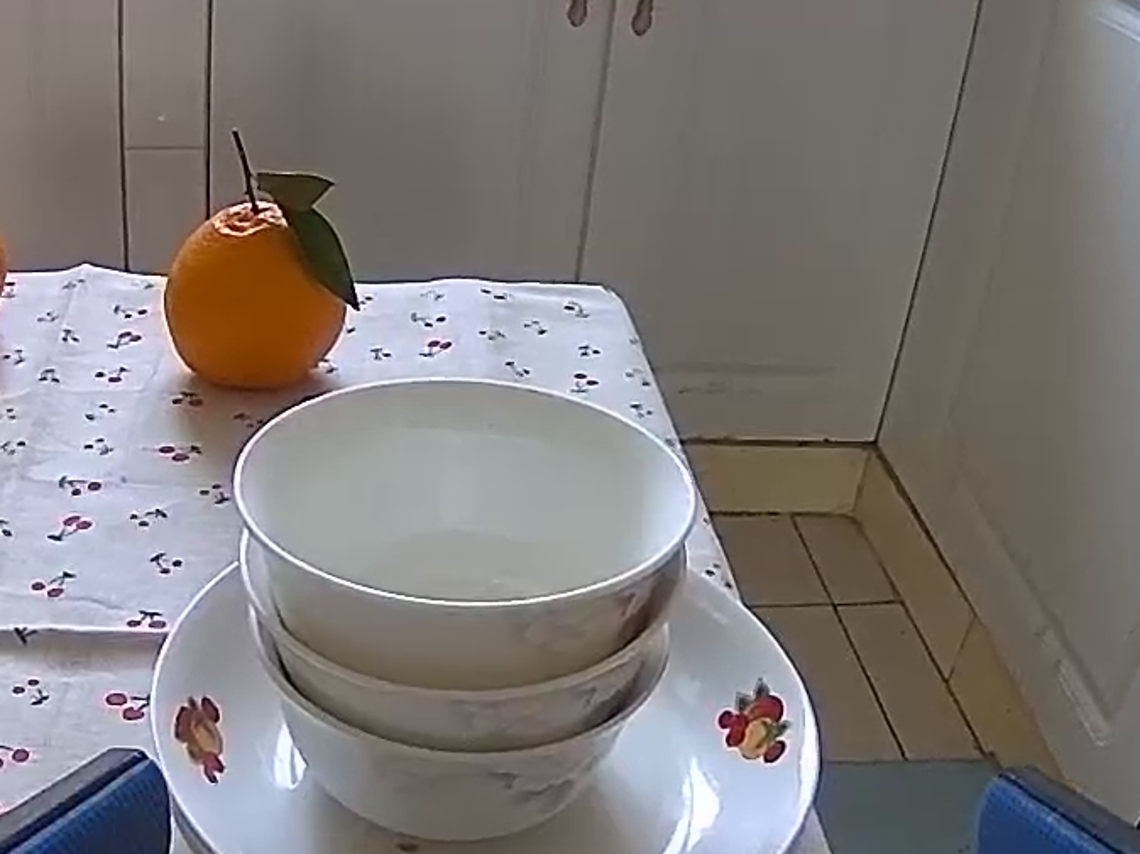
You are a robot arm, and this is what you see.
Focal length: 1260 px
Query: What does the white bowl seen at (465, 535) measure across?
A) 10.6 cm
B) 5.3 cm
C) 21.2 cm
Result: A
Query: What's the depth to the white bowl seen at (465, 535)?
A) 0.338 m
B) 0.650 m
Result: A
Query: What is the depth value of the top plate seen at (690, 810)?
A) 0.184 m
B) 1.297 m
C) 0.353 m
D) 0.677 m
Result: C
